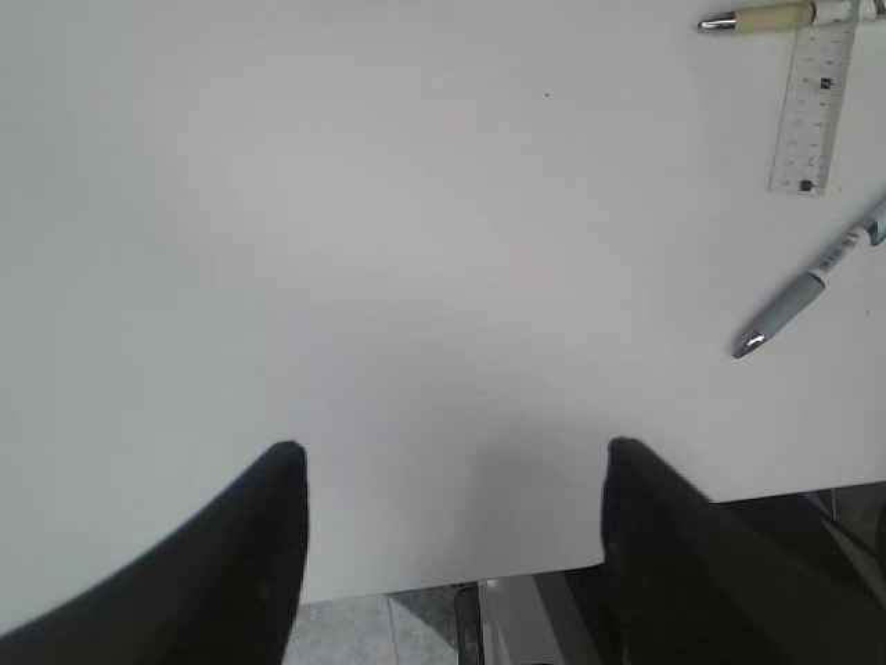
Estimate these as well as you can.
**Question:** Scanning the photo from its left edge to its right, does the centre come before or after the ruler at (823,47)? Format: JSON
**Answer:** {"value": "before"}

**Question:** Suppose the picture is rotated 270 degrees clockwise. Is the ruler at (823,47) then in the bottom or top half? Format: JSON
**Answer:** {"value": "top"}

